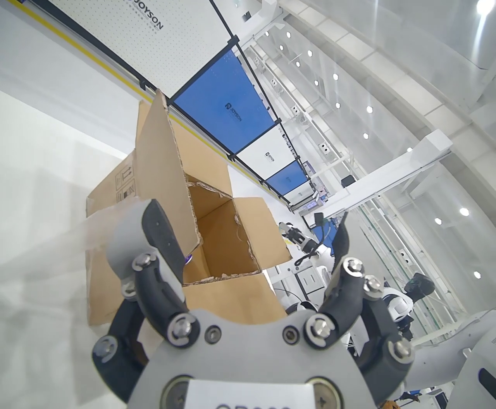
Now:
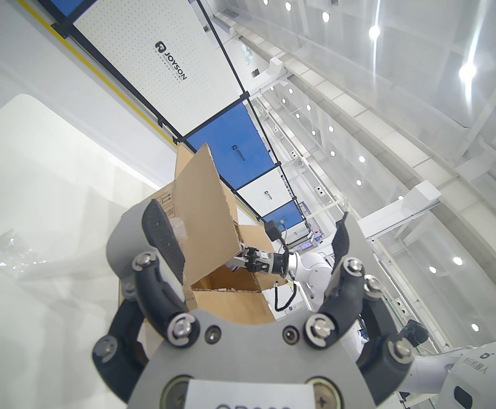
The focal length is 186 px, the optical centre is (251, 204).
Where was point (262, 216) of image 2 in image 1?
[265, 179]
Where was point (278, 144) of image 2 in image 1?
[278, 99]
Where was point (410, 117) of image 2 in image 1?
[422, 58]
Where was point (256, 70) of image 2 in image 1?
[247, 13]
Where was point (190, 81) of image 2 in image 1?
[168, 30]
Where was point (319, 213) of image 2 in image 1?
[324, 171]
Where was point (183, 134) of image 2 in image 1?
[169, 96]
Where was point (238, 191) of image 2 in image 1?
[238, 155]
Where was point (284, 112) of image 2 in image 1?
[282, 61]
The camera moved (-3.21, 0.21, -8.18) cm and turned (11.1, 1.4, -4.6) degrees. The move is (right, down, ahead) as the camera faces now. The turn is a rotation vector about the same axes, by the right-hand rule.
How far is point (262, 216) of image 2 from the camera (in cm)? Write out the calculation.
In image 1: (265, 179)
Lens distortion: small
With the camera's turn undone = (265, 179) rotated by (-11.1, -1.4, 4.6) degrees = (261, 216)
Shift in x = 261 - 262 = -1 px, too small to triangulate
Depth by eye ≈ 465.3 cm
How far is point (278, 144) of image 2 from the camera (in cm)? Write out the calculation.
In image 1: (278, 99)
Lens distortion: small
With the camera's turn undone = (278, 99) rotated by (-11.1, -1.4, 4.6) degrees = (278, 145)
Shift in y = 145 - 144 = 1 px, too small to triangulate
Depth by eye ≈ 726.8 cm
